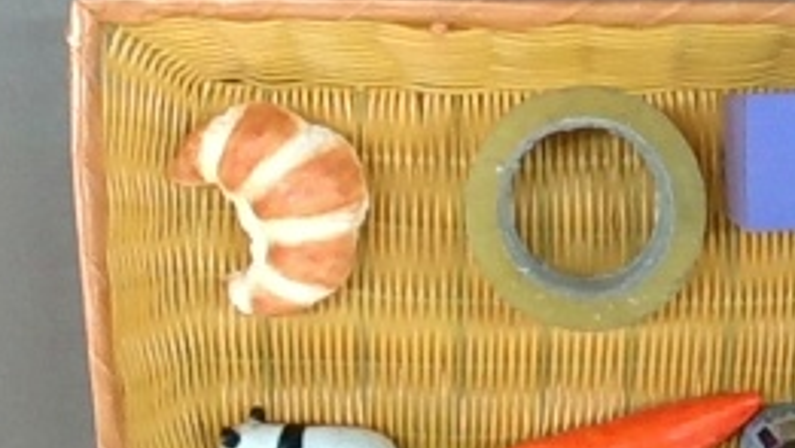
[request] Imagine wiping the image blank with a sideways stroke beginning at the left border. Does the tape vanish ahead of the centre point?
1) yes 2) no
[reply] 2
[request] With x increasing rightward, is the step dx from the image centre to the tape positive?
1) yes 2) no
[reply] 1
